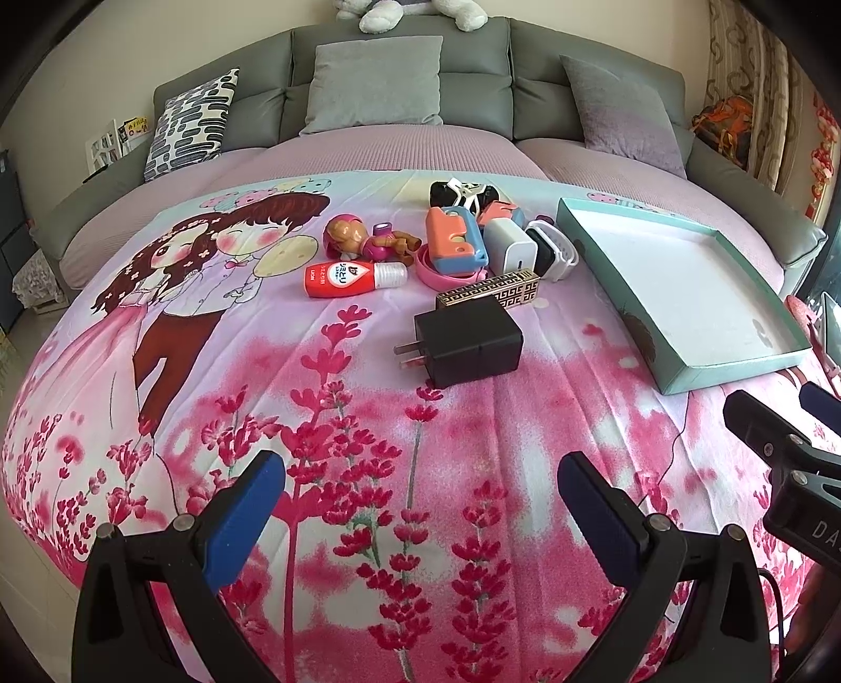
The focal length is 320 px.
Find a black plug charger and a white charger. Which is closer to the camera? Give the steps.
Black plug charger: pixel (471, 340), depth ≈ 16.6 cm
White charger: pixel (509, 247), depth ≈ 21.3 cm
Comparison: 16.6 < 21.3
Answer: black plug charger
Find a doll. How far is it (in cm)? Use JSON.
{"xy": [348, 240], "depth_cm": 24.0}
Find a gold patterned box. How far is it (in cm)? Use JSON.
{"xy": [512, 288], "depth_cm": 21.1}
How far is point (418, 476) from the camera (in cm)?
14.1
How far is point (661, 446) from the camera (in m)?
0.140
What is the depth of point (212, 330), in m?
0.206
